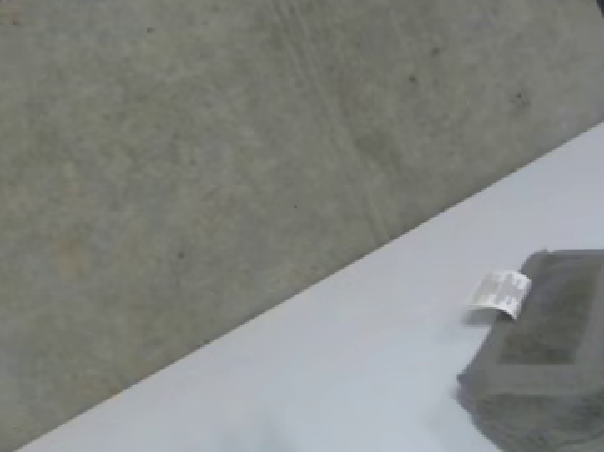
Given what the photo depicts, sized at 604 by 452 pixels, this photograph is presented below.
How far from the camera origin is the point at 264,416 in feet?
1.817

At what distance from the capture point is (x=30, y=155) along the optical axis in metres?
0.604

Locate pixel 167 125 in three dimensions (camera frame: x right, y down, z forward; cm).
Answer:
(-13.3, -10.0, 63.6)

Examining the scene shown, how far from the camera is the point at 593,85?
778 millimetres

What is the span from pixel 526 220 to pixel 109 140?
414 mm

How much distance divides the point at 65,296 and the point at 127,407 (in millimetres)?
125

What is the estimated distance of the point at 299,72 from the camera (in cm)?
66.5

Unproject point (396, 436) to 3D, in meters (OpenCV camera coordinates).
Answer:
(0.064, 0.144, 0.474)

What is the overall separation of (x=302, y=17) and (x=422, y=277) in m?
0.285

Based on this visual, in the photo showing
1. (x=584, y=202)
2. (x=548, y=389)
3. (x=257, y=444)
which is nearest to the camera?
(x=548, y=389)

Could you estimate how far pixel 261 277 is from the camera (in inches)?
27.67

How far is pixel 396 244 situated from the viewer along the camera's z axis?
725 millimetres

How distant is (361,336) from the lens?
0.601 meters

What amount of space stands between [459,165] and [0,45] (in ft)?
1.628

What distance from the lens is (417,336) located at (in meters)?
0.565

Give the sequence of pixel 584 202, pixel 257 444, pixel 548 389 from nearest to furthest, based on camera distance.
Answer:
pixel 548 389, pixel 257 444, pixel 584 202

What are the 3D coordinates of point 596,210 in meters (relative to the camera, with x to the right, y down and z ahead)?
(0.269, -0.015, 0.621)

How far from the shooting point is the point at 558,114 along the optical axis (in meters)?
0.772

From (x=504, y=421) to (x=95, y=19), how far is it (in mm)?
478

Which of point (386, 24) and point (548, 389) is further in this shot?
point (386, 24)

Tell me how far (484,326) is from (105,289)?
14.21 inches

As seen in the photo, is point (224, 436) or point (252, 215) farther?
point (252, 215)

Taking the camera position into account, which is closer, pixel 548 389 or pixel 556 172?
pixel 548 389
